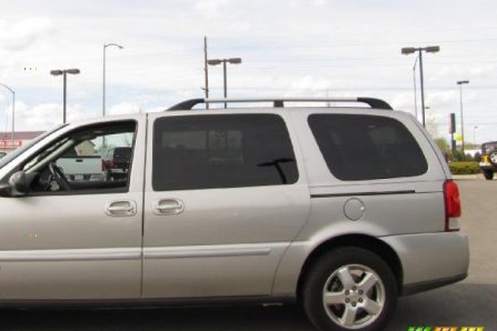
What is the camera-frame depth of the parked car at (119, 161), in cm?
522.7
